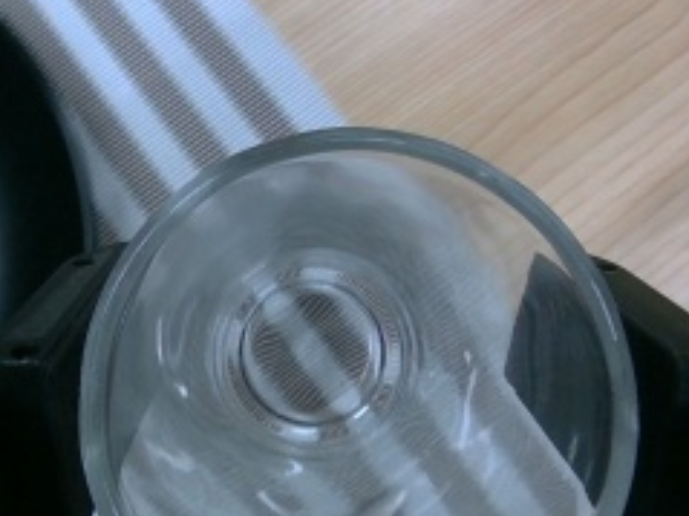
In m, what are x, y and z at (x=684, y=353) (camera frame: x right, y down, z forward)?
(0.039, 0.011, 0.077)

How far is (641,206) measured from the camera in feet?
0.697

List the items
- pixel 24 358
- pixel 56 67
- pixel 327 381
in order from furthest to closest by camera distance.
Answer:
pixel 56 67 > pixel 327 381 > pixel 24 358

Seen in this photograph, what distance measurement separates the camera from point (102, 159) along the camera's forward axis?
20.1cm

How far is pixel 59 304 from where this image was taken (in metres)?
0.080

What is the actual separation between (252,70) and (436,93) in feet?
0.202

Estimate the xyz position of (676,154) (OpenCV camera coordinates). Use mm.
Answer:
(106, -33, 215)

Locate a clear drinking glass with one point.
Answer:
[358, 367]

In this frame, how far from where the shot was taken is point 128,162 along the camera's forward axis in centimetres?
20.2

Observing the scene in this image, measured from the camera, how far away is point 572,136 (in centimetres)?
21.3

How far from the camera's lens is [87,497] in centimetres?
7.5

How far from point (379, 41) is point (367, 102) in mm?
21

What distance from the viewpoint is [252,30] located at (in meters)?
0.209

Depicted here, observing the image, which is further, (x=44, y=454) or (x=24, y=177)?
(x=24, y=177)

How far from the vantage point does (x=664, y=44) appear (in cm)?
21.8

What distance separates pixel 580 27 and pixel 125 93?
153mm

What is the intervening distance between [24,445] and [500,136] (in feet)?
0.585

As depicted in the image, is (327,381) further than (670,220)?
No
